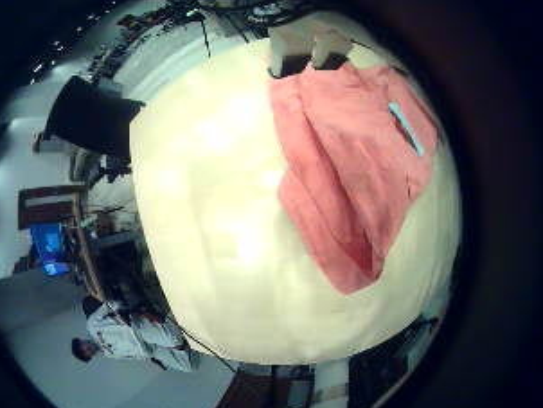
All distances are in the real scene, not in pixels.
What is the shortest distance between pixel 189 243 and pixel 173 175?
0.466ft

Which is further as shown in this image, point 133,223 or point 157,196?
point 133,223

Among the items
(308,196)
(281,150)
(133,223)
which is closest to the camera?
(308,196)

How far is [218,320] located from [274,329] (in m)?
0.124

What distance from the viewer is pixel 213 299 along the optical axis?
0.211 m

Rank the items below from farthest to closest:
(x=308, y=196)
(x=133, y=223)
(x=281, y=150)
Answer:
(x=133, y=223) → (x=281, y=150) → (x=308, y=196)

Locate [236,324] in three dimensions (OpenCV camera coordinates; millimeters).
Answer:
(-52, 250, 208)

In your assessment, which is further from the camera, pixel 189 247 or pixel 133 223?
pixel 133 223

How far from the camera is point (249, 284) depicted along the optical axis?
0.205m

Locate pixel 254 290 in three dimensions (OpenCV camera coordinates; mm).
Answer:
(-20, 147, 204)

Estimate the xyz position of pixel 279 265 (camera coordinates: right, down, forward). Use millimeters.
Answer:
(17, 93, 201)

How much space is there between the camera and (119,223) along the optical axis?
104.9 cm

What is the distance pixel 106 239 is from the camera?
16.43 inches

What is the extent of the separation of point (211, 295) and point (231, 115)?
34.1cm

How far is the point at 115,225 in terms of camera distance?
1058mm

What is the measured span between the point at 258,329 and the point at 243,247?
0.185 m

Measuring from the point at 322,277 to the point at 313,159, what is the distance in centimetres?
17.3

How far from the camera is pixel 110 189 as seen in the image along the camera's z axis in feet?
3.478

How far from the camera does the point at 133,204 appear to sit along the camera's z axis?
1006mm

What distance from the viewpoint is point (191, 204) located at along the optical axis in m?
0.211

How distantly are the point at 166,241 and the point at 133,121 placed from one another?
38.7cm

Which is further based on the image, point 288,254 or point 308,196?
point 288,254

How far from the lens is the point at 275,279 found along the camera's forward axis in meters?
0.201
